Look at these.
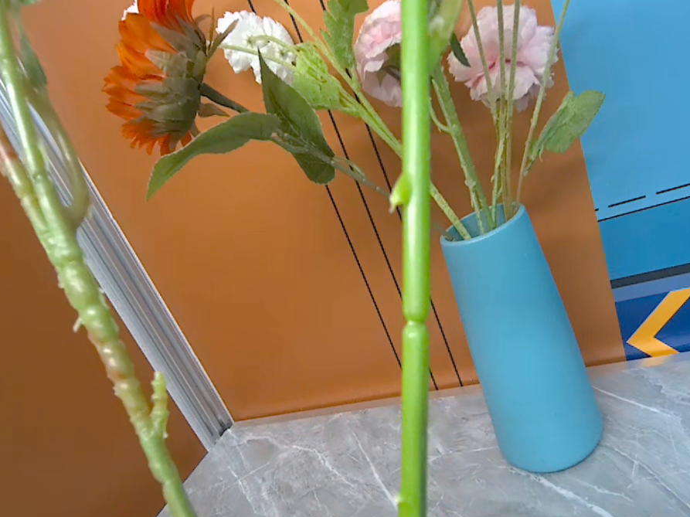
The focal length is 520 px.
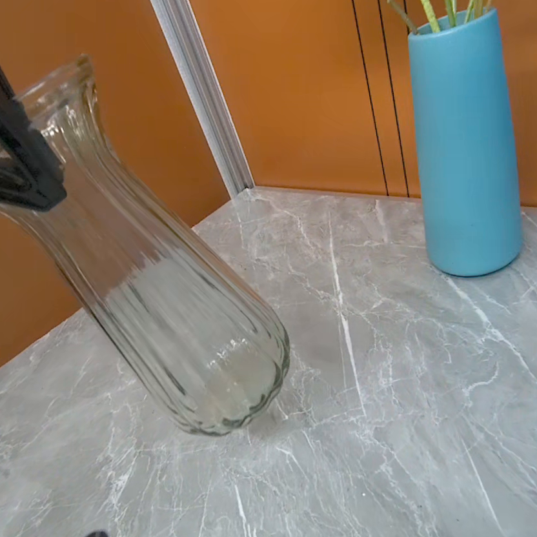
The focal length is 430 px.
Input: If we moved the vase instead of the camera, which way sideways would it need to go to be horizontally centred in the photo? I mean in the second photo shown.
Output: left
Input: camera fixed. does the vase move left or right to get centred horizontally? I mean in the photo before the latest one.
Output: left
